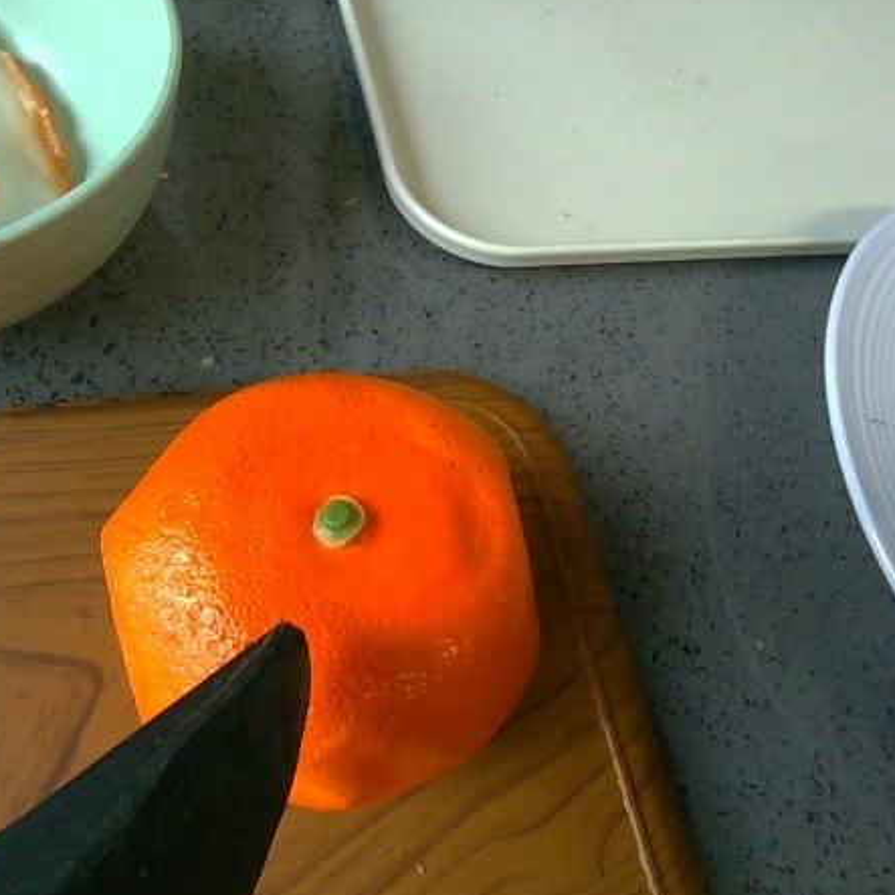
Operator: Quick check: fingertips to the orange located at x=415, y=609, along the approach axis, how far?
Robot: 0.021 m
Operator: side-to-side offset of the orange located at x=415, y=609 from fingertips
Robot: 0.030 m to the left
